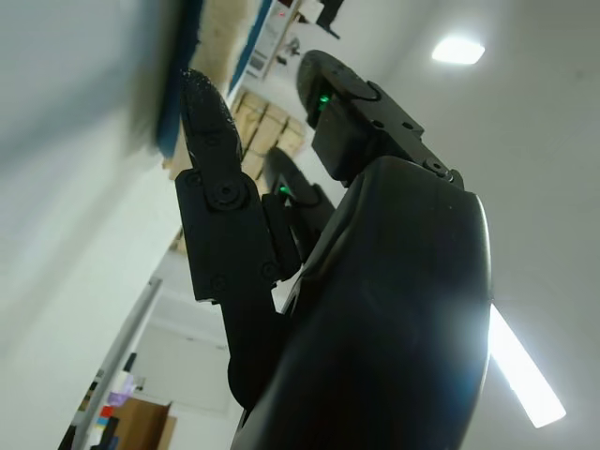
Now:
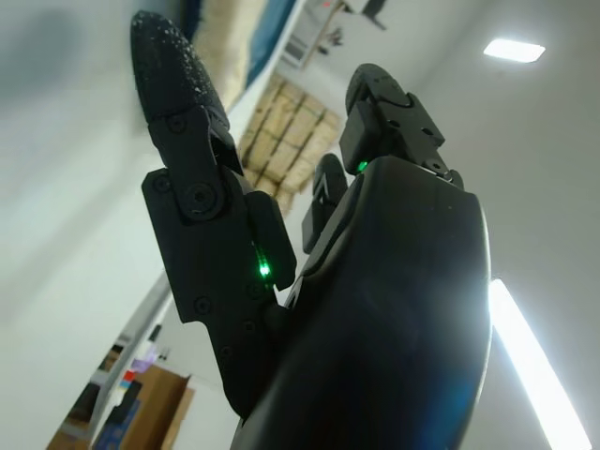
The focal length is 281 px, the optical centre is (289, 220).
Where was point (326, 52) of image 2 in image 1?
[285, 62]
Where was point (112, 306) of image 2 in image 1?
[93, 337]
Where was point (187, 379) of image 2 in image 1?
[167, 407]
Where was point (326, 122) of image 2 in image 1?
[291, 129]
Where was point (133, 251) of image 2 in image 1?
[116, 274]
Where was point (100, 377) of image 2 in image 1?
[78, 417]
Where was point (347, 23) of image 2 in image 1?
[302, 34]
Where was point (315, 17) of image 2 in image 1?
[271, 28]
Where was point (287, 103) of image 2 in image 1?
[250, 113]
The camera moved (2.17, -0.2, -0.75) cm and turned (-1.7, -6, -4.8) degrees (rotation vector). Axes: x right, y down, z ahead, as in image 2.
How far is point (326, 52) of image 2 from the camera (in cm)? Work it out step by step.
Same point in image 1: (285, 62)
Lens distortion: small
Corrected for the turn = (285, 62) rotated by (1.7, 6, 4.8) degrees = (329, 51)
Shift in x = 329 − 326 = 3 px, too small to triangulate
Depth by eye ≈ 351.2 cm
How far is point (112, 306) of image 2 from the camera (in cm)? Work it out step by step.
Same point in image 1: (93, 337)
Lens distortion: small
Corrected for the turn = (93, 337) rotated by (1.7, 6, 4.8) degrees = (128, 306)
Shift in x = 128 − 112 = 16 px
Pixels from centre = 128 − 289 = -161 px
Depth = (focal length × move right − pixels from centre × move ahead) ÷ shift = (281 × 2.17 − (-161) × (-0.75)) ÷ 16 = (609.77 − 120.75) ÷ 16 = 489.02 ÷ 16 = 30.6 cm
